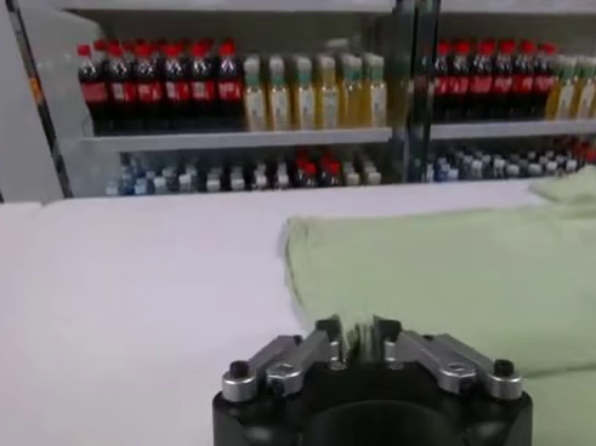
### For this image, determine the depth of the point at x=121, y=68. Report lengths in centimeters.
111.0 cm

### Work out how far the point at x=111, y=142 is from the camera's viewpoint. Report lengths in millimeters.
1154 mm

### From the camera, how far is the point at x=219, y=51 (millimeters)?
1116 mm

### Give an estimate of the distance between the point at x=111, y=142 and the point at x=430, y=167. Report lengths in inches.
38.1 in

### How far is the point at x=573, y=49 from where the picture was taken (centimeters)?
147.8 cm

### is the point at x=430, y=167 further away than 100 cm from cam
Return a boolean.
true

